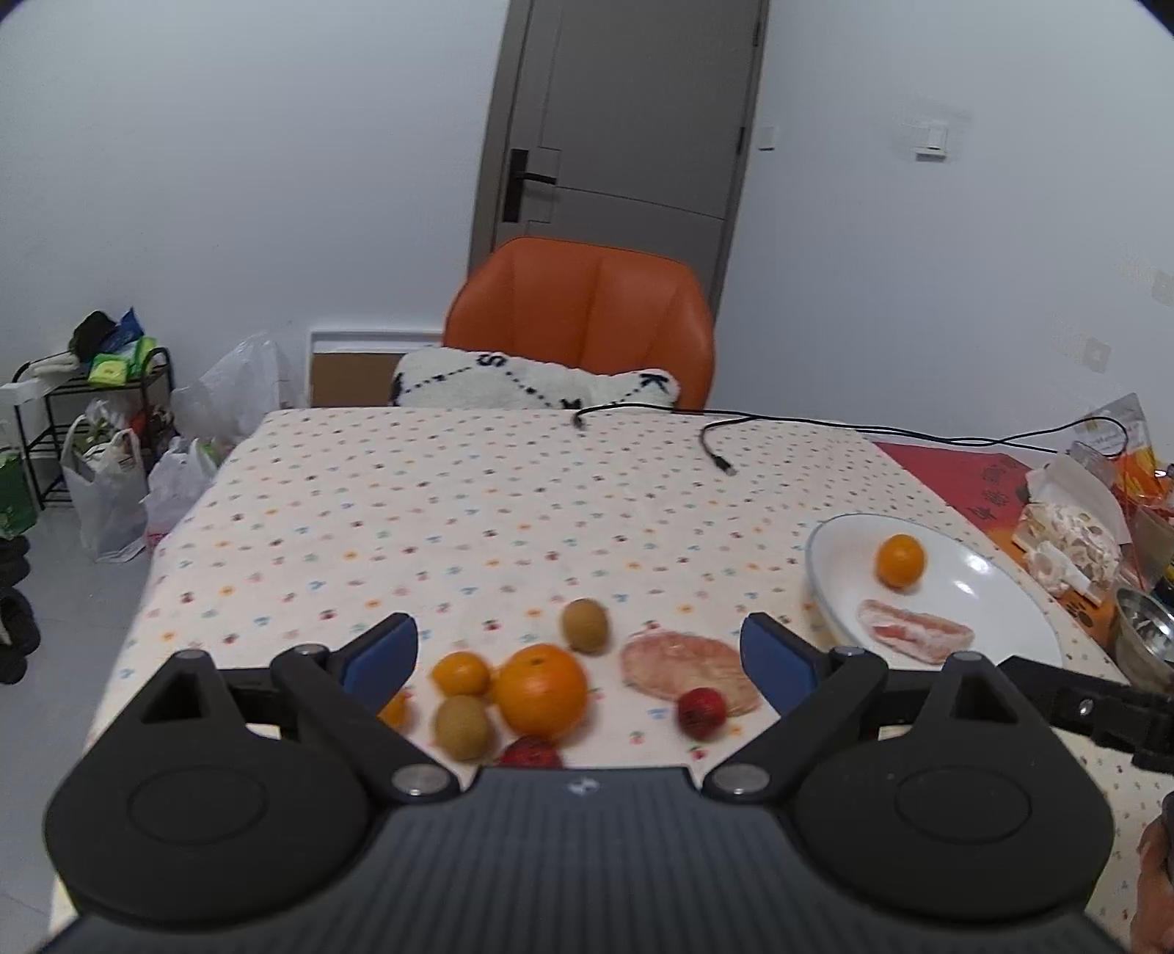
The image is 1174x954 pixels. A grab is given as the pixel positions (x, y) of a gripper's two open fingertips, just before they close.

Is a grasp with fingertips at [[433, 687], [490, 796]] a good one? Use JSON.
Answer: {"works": true}

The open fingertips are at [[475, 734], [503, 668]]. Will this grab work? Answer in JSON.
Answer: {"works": false, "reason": "finger_hits_object"}

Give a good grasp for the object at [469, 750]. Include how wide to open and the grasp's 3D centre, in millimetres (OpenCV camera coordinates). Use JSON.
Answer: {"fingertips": [[407, 736], [516, 738]], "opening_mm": 46, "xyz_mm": [-51, 102, 208]}

